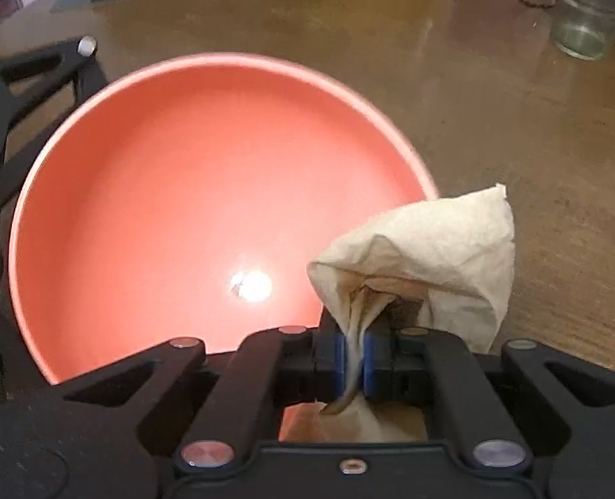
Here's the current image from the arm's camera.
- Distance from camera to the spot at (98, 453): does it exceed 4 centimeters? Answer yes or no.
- Yes.
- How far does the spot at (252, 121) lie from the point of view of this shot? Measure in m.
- Roughly 0.159 meters from the viewpoint.
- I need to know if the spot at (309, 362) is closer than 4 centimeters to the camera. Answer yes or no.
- No.
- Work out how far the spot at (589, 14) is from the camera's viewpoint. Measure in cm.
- 31.6 centimeters or so.
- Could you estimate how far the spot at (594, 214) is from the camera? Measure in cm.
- Around 25.5 centimeters.
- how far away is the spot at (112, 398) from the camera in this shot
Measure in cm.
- 7.8 centimeters or so.
